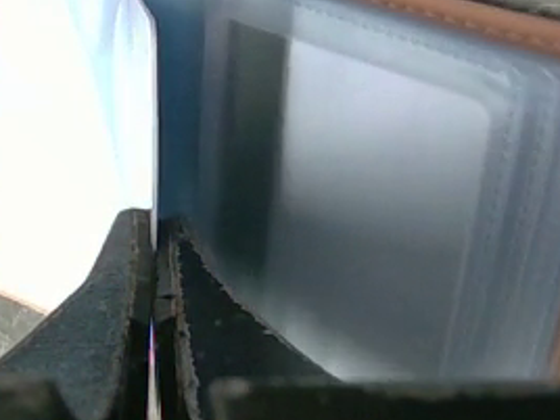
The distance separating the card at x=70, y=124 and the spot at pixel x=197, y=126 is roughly 0.040 m.
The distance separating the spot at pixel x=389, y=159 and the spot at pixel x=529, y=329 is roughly 0.031 m.
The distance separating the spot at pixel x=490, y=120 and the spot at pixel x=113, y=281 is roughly 0.055 m.
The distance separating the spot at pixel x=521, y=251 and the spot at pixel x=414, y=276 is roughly 0.018 m.
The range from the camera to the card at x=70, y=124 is 0.178 m.
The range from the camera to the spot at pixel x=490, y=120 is 0.115 m.
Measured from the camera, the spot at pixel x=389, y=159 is 0.127 m away.
